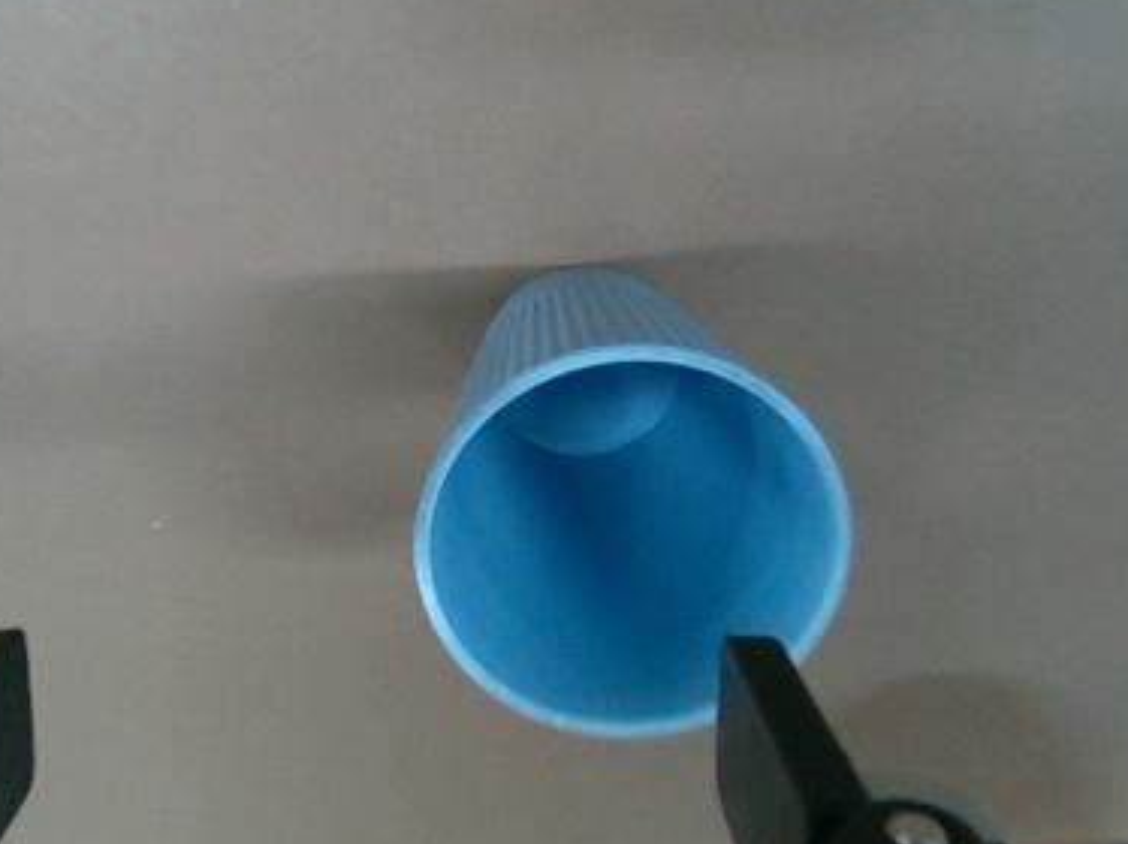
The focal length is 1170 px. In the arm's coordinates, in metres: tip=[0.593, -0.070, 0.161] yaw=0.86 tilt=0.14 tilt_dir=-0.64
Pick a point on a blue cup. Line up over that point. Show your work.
Blue cup: pixel (634, 510)
Where the gripper would land: (403, 355)
Gap right in the image: about 0.058 m
Gap up in the image: about -0.031 m
Image right, in the arm's axes = (cos(yaw), sin(yaw)) = (cos(0.86), sin(0.86)) = (0.652, 0.758)
Image up, in the arm's axes = (-sin(yaw), cos(yaw)) = (-0.758, 0.652)
Move = gap right * image right + gap up * image up = 0.058 * (0.652, 0.758) + (-0.031) * (-0.758, 0.652) = (0.061, 0.024) m
Target = tip + move = (0.593, -0.070) + (0.061, 0.024) = (0.654, -0.046) m
Distance to move = sqrt(0.061^2 + 0.024^2) = 0.066 m
Lined up to begin with (within 0.02 m)? 0.066 >= 0.02, so no
